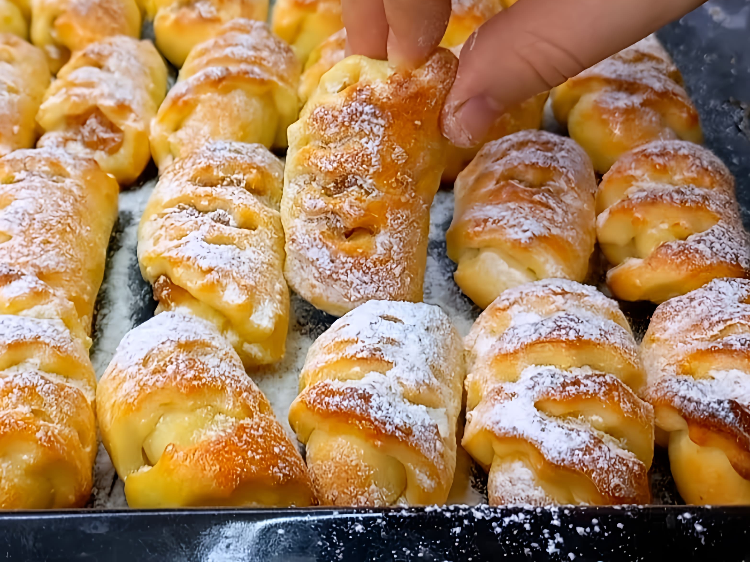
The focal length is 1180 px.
Can you tell how far the baked pastry roll seen at (364, 182) is from the camera?
=> 34.8 centimeters.
Depth of point (709, 385) from the viewer?
=> 30.7 centimeters.
Looking at this photo, what's the depth of point (622, 358)?
=> 30.6 centimeters.
